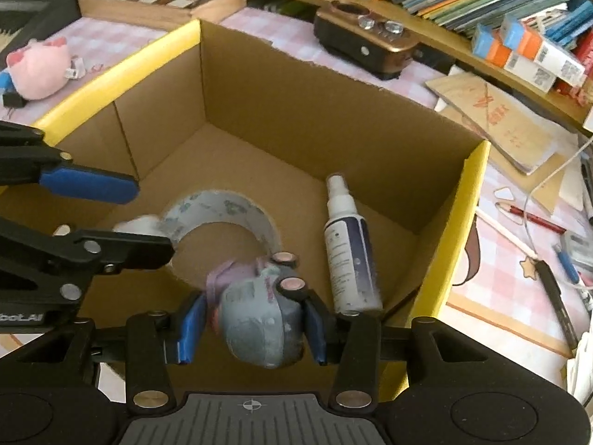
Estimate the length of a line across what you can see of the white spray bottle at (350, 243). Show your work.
Physical size: about 3.1 cm
Endpoints: (326, 248), (369, 240)
Apparent size = sqrt((369 - 326)^2 + (248 - 240)^2) = 44 px
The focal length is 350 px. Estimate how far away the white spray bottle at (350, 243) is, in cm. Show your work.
Depth = focal length * physical size / apparent size = 350 * 3.1 / 44 = 24.7 cm
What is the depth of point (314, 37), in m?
0.459
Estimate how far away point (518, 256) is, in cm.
26.2
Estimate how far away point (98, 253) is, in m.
0.125
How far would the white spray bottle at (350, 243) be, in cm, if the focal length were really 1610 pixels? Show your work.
Depth = focal length * physical size / apparent size = 1610 * 3.1 / 44 = 113.4 cm
